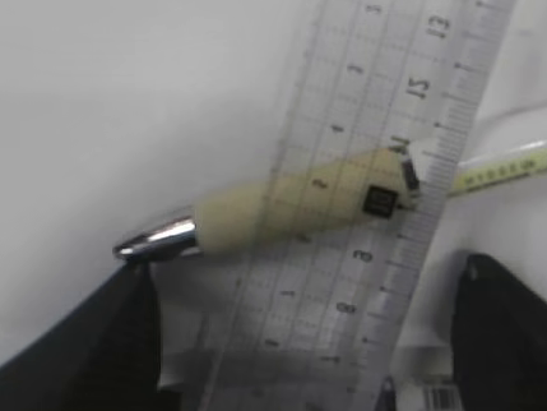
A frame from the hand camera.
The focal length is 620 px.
[request] Give the 3D distance separating the spot at <379, 41> and the cream-gripped pen near <281, 211>.
[reply] 3.2 centimetres
[request] Where along the depth axis is the cream-gripped pen near <281, 211>, counting from the camera?
[reply] 10.6 centimetres
[request] What is the distance between the camera and the spot at <168, 105>?
[reply] 11.4 centimetres
[request] Is the spot at <408, 87> less than 4.1 centimetres out from the lens? Answer yes or no.
[reply] no
